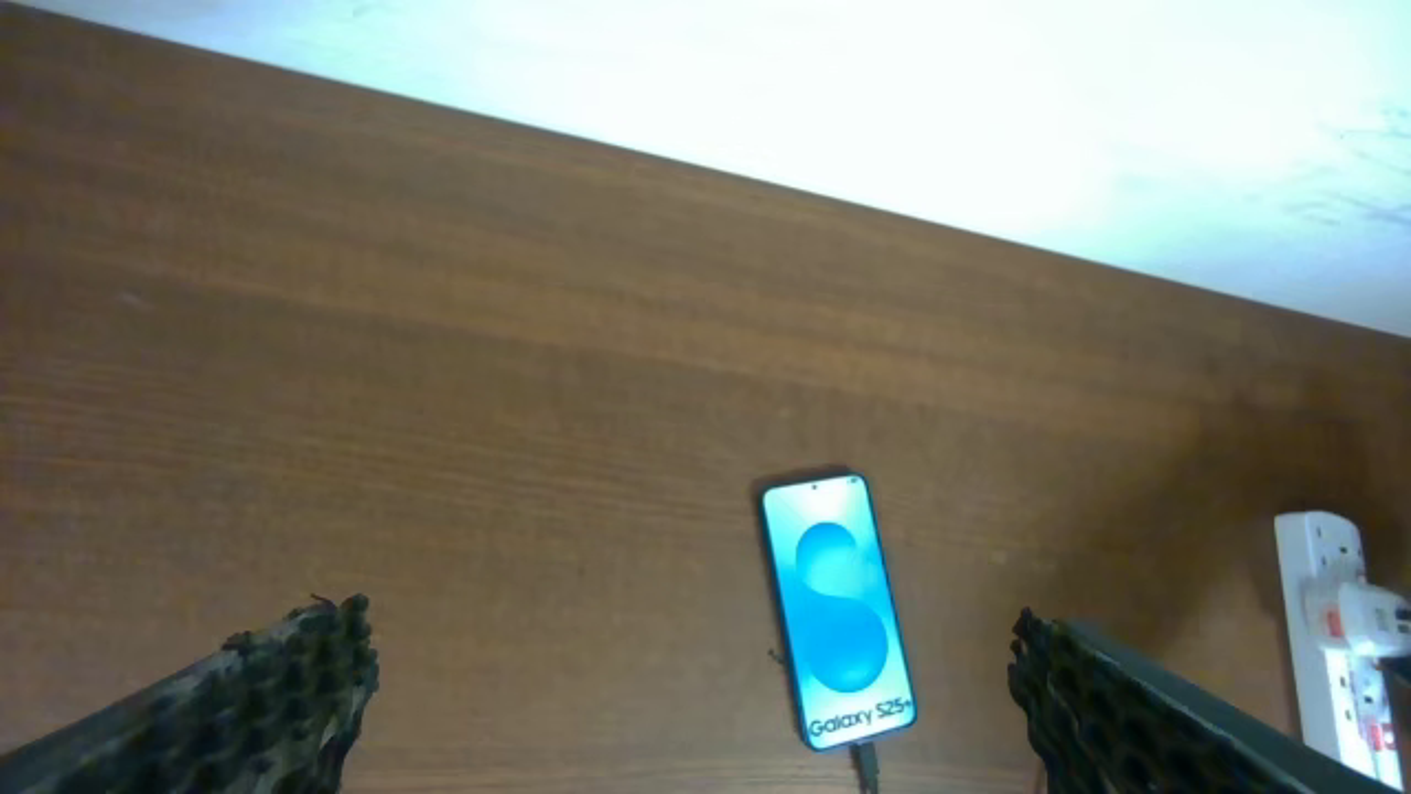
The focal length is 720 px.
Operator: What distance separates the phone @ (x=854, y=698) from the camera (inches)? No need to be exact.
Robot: 17 inches from the camera.
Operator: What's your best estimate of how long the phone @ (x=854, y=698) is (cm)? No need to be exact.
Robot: That's around 16 centimeters.
